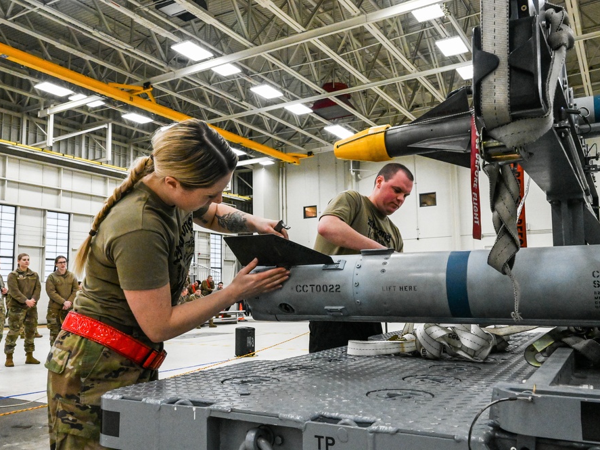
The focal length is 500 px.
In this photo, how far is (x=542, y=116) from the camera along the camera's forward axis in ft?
4.14

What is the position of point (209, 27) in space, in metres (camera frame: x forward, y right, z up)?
(11.07, -1.98, 4.32)

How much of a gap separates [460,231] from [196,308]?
1572cm

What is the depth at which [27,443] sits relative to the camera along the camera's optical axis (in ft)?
13.1

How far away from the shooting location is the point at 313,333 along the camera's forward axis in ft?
11.1

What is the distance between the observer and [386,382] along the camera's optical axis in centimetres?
171

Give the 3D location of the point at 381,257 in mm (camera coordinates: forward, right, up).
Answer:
(2156, 352, -139)

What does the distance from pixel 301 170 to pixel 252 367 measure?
1784 cm

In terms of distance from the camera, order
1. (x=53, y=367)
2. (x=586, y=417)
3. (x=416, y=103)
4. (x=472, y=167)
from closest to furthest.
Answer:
(x=586, y=417), (x=53, y=367), (x=472, y=167), (x=416, y=103)

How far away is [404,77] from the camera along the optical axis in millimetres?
11733

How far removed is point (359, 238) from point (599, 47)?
1227cm

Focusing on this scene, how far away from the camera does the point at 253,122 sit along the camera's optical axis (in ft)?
56.8

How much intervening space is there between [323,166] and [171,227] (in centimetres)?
1754

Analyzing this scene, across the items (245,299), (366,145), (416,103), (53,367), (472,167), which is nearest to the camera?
(53,367)

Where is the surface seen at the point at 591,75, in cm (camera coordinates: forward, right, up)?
(1413, 830, 425)

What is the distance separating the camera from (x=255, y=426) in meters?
1.28

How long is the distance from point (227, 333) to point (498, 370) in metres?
11.9

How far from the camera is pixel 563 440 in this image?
38.7 inches

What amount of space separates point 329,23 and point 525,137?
37.4 ft

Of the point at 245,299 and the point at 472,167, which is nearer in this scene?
the point at 245,299

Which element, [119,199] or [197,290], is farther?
[197,290]

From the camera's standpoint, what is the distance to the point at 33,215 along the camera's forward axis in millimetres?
15309

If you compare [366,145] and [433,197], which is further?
[433,197]
